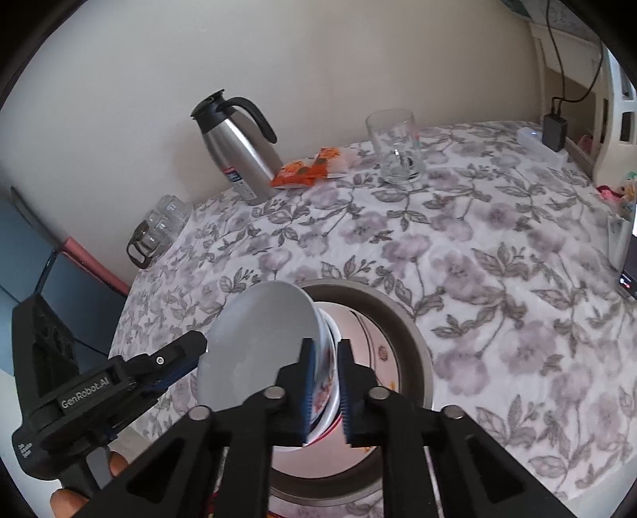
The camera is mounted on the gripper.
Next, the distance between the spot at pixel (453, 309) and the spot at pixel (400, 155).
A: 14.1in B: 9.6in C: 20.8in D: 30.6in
B
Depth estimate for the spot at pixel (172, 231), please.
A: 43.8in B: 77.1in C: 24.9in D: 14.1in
C
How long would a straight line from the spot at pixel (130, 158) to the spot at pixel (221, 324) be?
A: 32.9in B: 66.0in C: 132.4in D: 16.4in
A
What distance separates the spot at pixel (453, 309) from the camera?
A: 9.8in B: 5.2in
A
